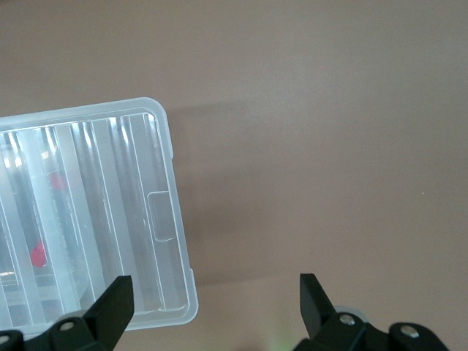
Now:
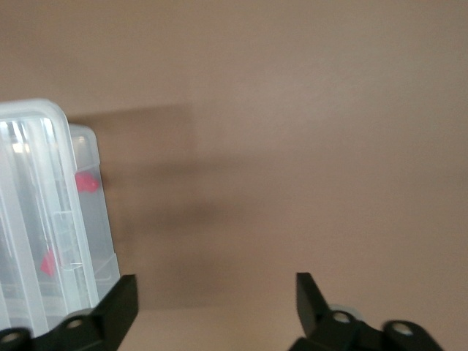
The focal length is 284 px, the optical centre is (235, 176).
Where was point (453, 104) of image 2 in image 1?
[367, 96]
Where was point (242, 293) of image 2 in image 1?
[212, 268]
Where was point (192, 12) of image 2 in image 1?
[151, 31]
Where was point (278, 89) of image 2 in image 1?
[227, 91]
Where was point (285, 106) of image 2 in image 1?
[234, 105]
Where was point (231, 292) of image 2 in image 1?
[202, 268]
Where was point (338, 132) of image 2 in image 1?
[280, 124]
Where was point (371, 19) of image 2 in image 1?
[296, 32]
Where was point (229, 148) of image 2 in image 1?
[191, 143]
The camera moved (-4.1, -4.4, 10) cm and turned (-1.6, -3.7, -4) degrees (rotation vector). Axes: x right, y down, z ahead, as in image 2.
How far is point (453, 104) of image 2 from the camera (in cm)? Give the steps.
Same point in image 1: (367, 96)
Lens distortion: small
With the camera's turn undone = (367, 96) rotated by (1.6, 3.7, 4) degrees = (397, 95)
Shift in x = 397 - 453 = -56 px
Pixels from centre = 397 - 235 = 162 px
Depth = (focal length · move right - pixels from centre · move ahead) / shift = (284 · (-4.1) - 162 · 10) / (-56) = (-1164.4 - 1620) / (-56) = -2784.4 / (-56) = 49.7 cm
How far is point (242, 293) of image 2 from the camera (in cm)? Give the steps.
Same point in image 1: (212, 268)
Lens distortion: small
With the camera's turn undone = (212, 268) rotated by (1.6, 3.7, 4) degrees = (224, 258)
Shift in y = 258 - 293 = -35 px
Pixels from centre = 258 - 176 = 82 px
Depth = (focal length · move down - pixels from centre · move ahead) / shift = (284 · (-4.4) - 82 · 10) / (-35) = (-1249.6 - 820) / (-35) = -2069.6 / (-35) = 59.1 cm
